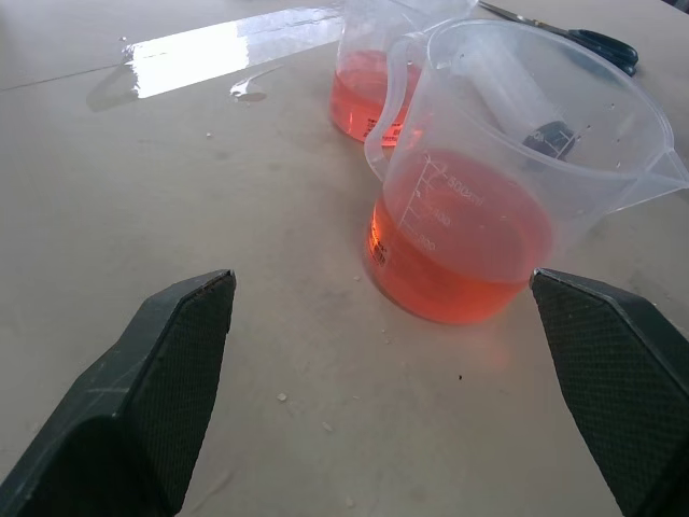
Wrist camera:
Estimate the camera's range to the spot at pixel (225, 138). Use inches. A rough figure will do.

about 10 in

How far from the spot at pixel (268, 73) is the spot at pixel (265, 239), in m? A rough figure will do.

about 0.14 m

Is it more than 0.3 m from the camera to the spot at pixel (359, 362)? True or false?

false

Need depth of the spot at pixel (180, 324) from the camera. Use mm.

about 69 mm

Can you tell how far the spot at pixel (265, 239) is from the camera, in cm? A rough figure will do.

about 21 cm

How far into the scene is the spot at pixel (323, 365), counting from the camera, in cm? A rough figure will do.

about 17 cm

